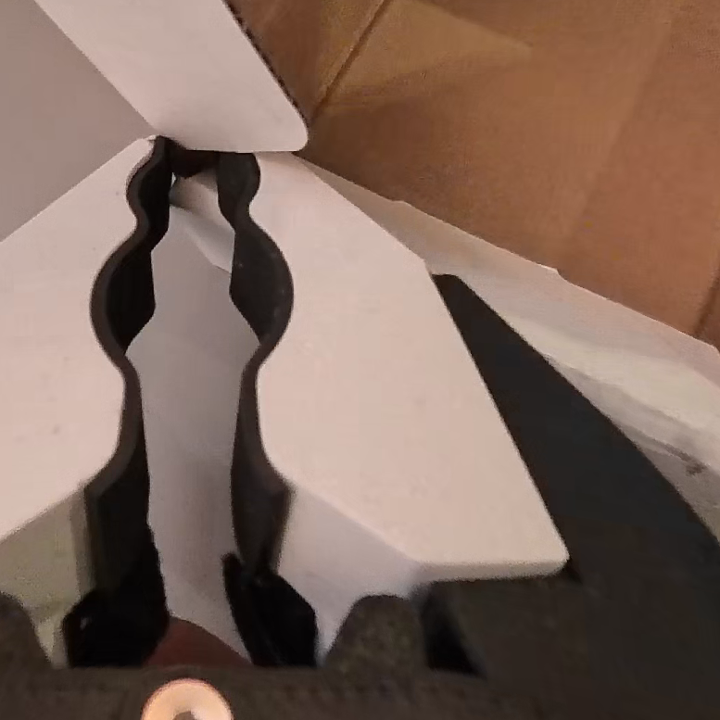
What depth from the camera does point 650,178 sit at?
190 millimetres

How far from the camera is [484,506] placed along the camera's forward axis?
2.97 inches

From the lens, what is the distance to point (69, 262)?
91 mm

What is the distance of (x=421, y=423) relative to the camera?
8.1 cm

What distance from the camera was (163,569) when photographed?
6.56 inches

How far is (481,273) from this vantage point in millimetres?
148

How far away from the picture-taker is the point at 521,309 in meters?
0.141

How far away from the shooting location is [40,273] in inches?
3.48

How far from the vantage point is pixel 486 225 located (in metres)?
0.185
